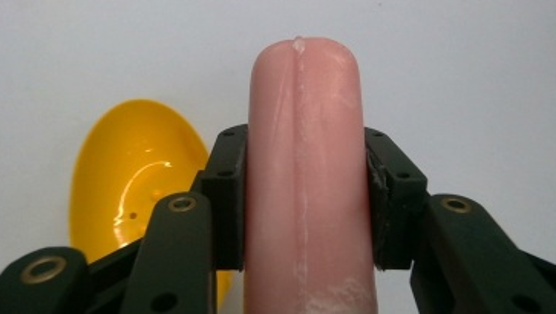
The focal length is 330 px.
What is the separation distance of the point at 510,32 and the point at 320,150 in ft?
1.118

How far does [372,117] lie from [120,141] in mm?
181

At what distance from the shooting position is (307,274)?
7.5 centimetres

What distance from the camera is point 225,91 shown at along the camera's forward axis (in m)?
0.256

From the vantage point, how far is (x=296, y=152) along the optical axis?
0.084 metres

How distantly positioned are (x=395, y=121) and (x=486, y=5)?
188 mm

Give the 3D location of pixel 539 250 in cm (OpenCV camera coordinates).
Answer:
(18.2, 6.5, 22.8)

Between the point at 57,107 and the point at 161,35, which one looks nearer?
the point at 57,107

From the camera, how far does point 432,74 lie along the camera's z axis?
287 millimetres

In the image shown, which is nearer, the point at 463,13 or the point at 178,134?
the point at 178,134

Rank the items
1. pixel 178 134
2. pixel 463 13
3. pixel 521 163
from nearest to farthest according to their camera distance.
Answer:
pixel 178 134
pixel 521 163
pixel 463 13

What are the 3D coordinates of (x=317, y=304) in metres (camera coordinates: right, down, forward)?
(0.009, 0.032, 0.072)

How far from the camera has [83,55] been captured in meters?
0.256

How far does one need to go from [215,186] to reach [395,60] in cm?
25.7

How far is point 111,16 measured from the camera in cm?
27.5

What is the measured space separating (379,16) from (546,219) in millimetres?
216

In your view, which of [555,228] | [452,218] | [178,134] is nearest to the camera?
[452,218]

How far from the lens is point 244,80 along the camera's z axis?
0.263 metres

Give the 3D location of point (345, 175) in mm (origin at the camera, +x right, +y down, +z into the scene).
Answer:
(17, 5, 84)

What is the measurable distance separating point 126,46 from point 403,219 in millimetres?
260

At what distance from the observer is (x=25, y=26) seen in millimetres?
261

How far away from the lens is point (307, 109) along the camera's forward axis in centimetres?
8.8

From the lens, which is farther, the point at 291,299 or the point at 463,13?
the point at 463,13
